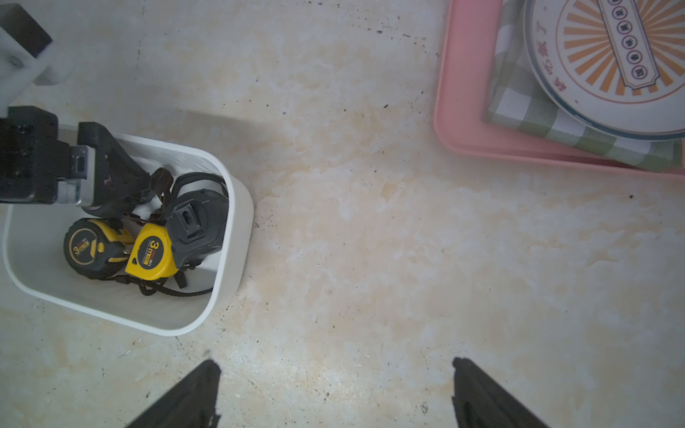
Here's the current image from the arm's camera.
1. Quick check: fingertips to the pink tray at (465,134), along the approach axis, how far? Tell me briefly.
Roughly 20.7cm.
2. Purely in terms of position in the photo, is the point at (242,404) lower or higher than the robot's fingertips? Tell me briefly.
In the photo, the point at (242,404) appears lower than the robot's fingertips.
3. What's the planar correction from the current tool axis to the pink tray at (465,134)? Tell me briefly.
You'd go 13.3cm to the right and 5.6cm up.
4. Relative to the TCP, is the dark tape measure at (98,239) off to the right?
No.
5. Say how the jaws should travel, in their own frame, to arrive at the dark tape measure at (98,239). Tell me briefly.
Move the gripper 26.5cm to the left, 4.1cm down and 16.5cm forward.
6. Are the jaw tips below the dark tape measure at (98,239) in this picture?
Yes.
